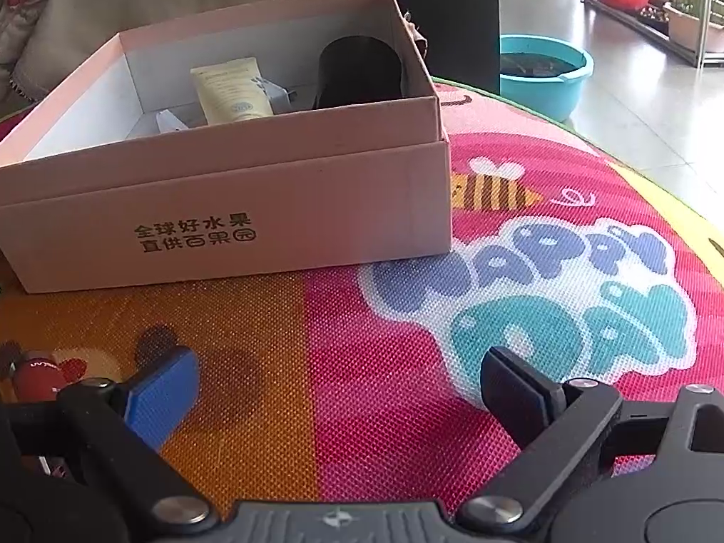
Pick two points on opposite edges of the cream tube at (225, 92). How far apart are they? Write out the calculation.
Real size ≈ 3.8 cm
Edge pixels: (199, 98), (262, 85)
Apparent size = √((262 − 199)² + (98 − 85)²) = 64 px
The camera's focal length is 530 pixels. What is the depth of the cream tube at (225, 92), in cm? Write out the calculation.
Distance from the camera = focal length × real size / apparent size = 530 × 3.8 / 64 = 31.5 cm
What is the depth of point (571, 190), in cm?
24.0
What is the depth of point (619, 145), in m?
1.256
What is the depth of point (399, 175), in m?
0.186
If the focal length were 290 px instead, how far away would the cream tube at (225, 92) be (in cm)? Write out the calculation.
Distance from the camera = focal length × real size / apparent size = 290 × 3.8 / 64 = 17.2 cm
